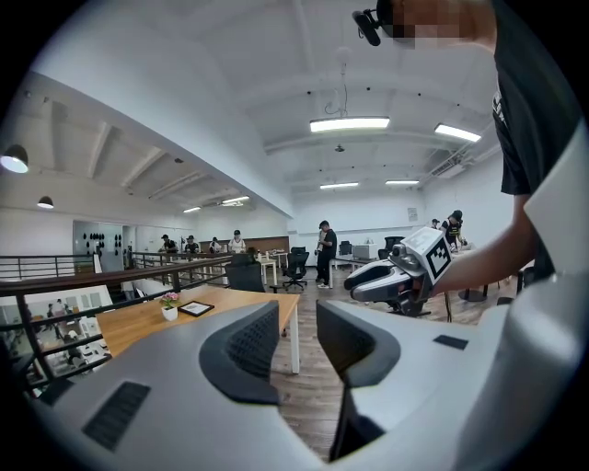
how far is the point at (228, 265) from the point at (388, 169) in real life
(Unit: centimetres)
approx. 528.5 centimetres
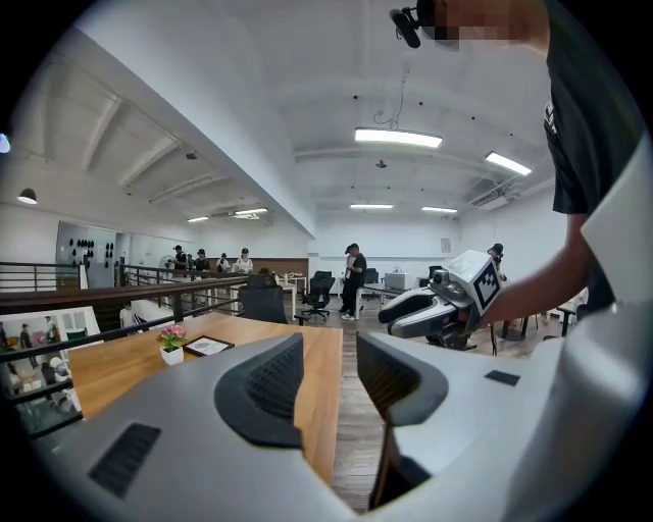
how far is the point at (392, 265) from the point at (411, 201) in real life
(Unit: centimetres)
approx. 226.5 centimetres
